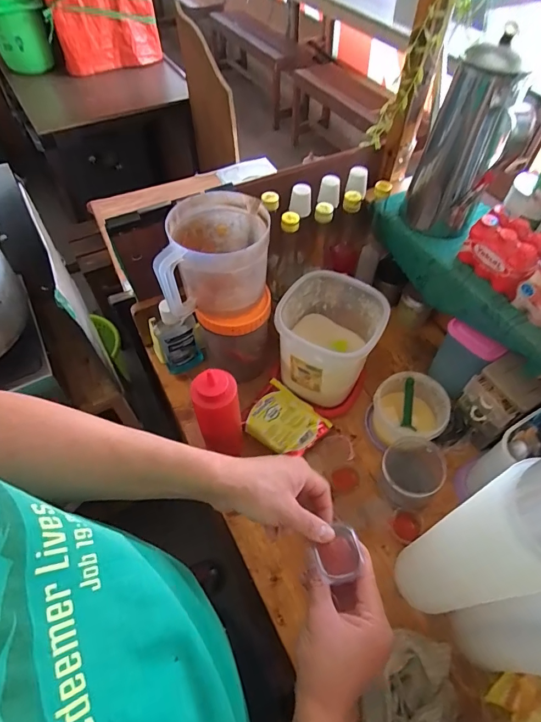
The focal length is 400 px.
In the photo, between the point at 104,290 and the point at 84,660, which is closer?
the point at 84,660

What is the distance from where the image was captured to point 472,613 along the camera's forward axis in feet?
1.660

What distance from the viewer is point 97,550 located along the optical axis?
0.917ft

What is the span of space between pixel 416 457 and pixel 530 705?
327 millimetres

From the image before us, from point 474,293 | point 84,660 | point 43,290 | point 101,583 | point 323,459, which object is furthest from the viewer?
point 43,290

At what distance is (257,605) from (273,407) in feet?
1.141

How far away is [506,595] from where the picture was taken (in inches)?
15.54

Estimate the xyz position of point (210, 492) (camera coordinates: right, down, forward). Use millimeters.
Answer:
(-55, 122, 373)

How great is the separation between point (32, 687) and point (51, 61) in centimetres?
227.3

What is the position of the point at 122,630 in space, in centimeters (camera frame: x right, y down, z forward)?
(-9.7, 17.8, 26.8)

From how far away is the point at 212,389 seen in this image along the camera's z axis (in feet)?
1.731

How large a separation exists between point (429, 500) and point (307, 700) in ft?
1.240

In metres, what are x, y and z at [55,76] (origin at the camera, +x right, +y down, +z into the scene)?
(-0.941, -1.250, 1.787)

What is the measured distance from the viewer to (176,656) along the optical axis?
28.4cm

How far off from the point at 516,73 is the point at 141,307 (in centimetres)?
66.1

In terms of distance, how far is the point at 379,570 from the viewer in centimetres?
60.2

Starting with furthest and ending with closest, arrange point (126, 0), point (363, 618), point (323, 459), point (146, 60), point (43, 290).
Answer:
point (146, 60) → point (126, 0) → point (43, 290) → point (323, 459) → point (363, 618)

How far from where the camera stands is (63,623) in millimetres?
240

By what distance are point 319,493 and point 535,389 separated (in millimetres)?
388

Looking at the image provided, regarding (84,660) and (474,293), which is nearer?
(84,660)

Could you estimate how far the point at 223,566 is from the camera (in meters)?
0.734

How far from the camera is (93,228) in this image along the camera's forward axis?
1591mm

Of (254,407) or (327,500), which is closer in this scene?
(327,500)
